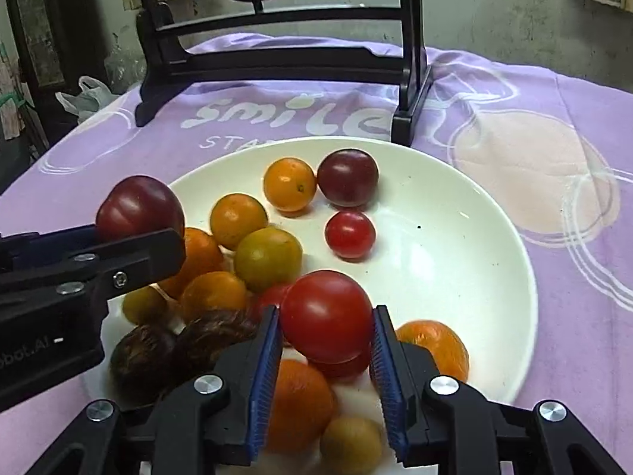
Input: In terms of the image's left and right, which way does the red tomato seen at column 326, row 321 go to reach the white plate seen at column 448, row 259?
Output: right
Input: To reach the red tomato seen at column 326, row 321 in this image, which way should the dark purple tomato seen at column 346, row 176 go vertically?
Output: down
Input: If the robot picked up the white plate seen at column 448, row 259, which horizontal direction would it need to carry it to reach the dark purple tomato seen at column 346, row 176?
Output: left
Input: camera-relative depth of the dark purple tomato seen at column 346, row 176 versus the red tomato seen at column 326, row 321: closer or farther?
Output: farther
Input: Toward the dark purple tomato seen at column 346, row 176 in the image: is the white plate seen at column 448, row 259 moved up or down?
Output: up
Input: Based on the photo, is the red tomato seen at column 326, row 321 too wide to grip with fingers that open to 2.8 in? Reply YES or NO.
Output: NO
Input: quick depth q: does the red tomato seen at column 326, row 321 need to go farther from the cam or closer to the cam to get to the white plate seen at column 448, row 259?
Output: farther
